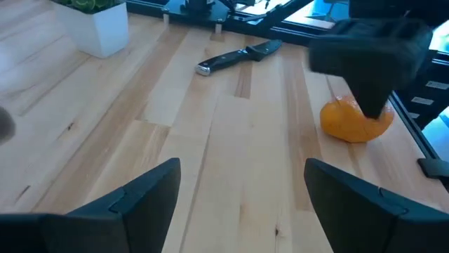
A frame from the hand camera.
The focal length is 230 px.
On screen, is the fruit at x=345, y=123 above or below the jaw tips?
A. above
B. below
A.

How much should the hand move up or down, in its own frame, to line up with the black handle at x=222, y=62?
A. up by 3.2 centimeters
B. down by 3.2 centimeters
A.

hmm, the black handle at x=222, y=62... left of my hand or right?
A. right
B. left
B.

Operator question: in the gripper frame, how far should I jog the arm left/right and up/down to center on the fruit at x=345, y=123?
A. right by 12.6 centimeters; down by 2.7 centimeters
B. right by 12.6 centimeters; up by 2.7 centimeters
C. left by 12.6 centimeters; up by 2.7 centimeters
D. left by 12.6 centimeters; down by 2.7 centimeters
A.

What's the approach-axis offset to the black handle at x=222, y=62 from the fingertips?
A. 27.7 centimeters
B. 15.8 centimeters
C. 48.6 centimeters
A.

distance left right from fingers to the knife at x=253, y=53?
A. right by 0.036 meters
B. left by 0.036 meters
A.

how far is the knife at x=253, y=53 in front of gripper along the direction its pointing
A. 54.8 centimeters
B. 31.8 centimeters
B.

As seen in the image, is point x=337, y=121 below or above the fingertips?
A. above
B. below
A.

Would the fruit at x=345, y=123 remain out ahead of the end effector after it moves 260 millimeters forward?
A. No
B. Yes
A.

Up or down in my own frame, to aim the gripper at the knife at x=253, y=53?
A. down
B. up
B.

